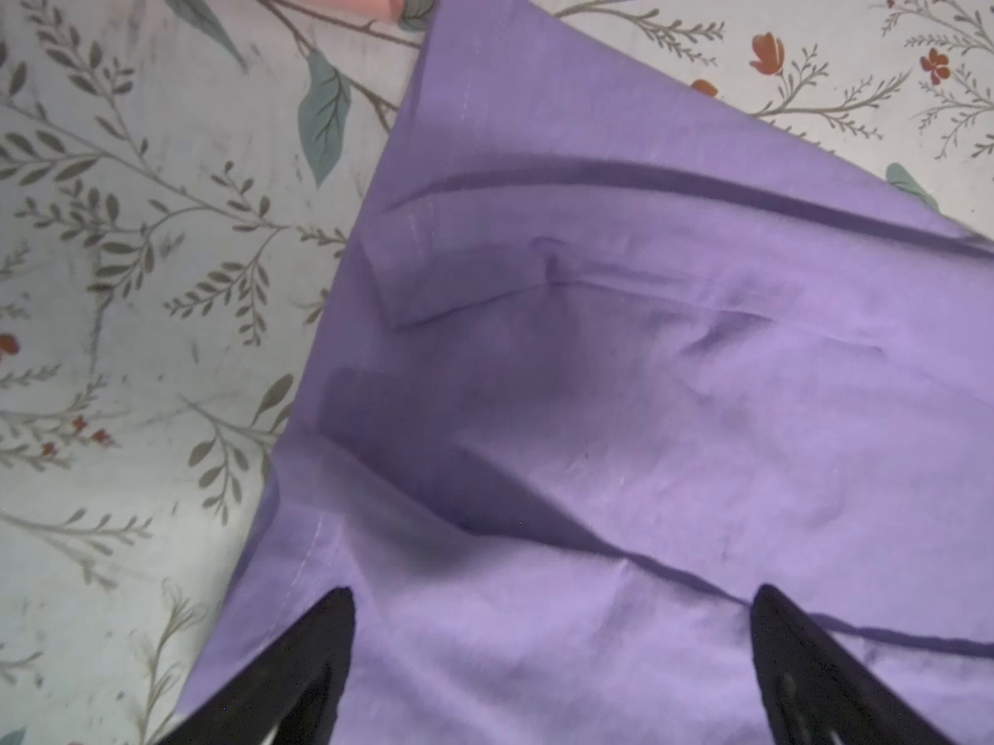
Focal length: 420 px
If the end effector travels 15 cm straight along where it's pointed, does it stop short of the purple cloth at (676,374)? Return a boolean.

False

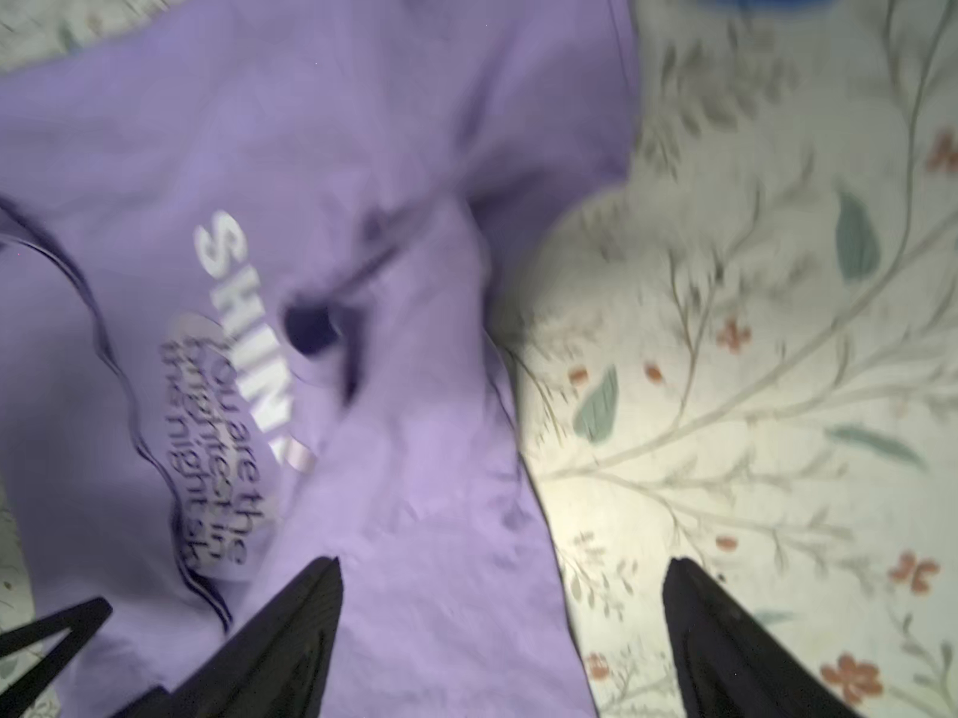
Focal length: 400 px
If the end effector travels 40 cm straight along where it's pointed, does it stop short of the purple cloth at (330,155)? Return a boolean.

False

